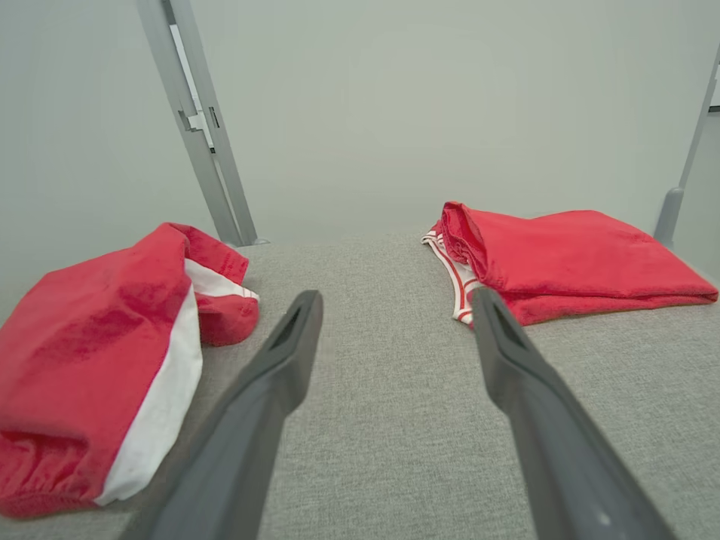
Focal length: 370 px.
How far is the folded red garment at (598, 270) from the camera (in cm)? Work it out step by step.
Actual size: about 21.0 cm
Edges: (454, 261), (701, 277)
Apparent size = sqrt((701 - 454)^2 + (277 - 261)^2) = 248 px
Depth = focal length * actual size / apparent size = 370 * 21.0 / 248 = 31.3 cm
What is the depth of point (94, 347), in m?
0.21
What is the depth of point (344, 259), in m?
0.40
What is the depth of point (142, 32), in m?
0.59
